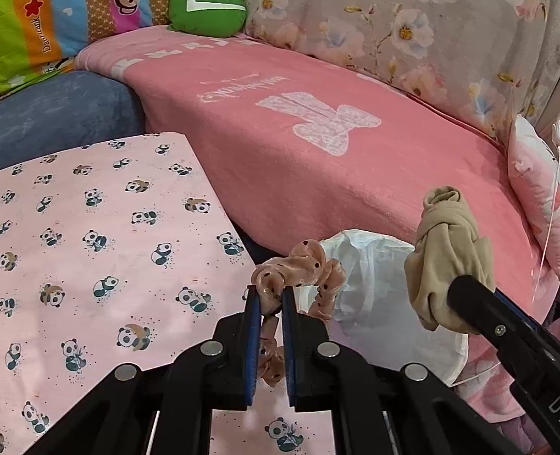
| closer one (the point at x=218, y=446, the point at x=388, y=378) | the point at x=388, y=378 |
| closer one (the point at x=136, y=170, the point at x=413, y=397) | the point at x=413, y=397 |
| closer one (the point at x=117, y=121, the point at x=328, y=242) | the point at x=328, y=242 |
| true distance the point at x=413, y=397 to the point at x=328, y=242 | 298 millimetres |
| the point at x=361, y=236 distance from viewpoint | 369 millimetres |
